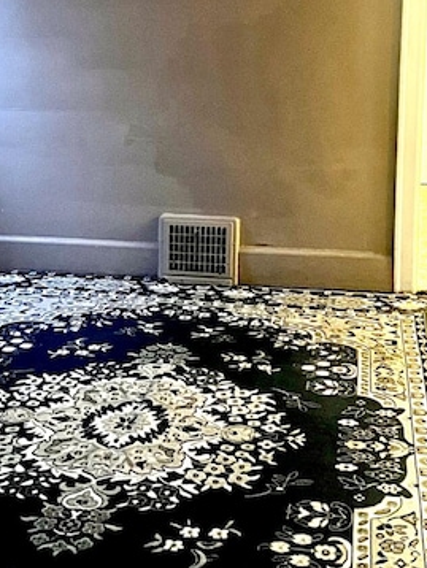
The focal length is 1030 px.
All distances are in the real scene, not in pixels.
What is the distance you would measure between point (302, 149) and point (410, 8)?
2.71 feet

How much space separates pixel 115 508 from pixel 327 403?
104cm

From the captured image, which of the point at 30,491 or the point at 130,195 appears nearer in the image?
the point at 30,491

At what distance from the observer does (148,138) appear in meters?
5.08

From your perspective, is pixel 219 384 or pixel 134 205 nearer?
pixel 219 384

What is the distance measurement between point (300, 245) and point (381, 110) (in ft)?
2.50

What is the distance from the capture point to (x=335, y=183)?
504 centimetres

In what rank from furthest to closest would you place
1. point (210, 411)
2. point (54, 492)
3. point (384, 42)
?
point (384, 42), point (210, 411), point (54, 492)

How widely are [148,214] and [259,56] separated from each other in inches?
38.0

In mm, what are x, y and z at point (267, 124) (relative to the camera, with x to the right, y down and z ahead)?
(262, -773, 4995)

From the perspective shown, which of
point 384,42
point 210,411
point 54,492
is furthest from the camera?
point 384,42

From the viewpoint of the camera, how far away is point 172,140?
16.6 ft

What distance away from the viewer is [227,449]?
3.36 m

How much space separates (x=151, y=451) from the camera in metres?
3.34

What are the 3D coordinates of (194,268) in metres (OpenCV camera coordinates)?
(-0.10, -0.08, 5.15)

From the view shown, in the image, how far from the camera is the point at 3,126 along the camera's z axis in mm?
5195

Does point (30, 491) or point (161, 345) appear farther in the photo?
point (161, 345)

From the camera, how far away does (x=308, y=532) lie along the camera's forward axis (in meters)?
2.90

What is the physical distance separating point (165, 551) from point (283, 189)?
2606mm

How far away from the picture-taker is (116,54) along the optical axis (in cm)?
500

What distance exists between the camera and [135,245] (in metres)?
5.23

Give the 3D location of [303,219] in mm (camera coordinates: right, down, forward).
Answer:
(440, -318, 5098)

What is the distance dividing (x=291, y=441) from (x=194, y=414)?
1.21 feet
